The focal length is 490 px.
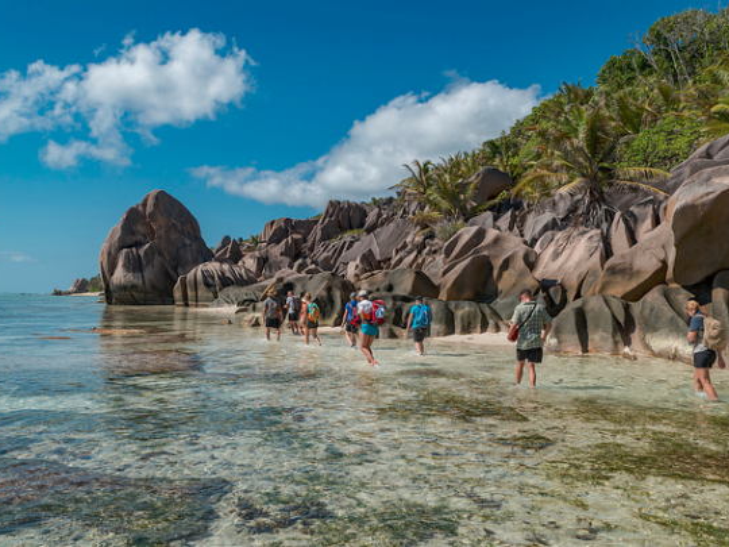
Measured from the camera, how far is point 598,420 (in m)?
6.76

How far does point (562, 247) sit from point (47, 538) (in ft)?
74.5

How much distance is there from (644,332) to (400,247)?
32.6 m

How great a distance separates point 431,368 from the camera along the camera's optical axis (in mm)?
11844

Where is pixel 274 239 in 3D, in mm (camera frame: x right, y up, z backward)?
(-13079, 4926, -71772)

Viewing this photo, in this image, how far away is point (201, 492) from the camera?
4406mm

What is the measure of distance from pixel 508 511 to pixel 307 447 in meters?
2.48

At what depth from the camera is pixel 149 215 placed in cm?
5371

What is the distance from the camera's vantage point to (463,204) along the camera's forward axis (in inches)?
1574

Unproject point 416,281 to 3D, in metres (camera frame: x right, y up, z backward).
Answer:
(2.55, -0.40, -23.98)

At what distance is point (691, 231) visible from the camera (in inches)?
500

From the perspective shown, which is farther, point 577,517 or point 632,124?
point 632,124

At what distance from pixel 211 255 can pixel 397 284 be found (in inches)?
1557

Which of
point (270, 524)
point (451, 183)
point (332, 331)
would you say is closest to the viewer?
point (270, 524)

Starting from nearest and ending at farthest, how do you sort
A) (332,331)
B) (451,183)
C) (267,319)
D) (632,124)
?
1. (267,319)
2. (332,331)
3. (632,124)
4. (451,183)

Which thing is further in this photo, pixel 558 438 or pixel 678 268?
pixel 678 268

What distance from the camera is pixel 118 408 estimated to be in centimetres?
757

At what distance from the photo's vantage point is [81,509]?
4.02 m

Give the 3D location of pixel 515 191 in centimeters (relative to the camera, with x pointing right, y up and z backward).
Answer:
(851, 466, -2761)

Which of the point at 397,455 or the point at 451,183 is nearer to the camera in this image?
the point at 397,455

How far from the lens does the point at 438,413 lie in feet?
23.6

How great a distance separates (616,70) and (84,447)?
60325 millimetres

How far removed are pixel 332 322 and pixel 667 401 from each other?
56.7 ft
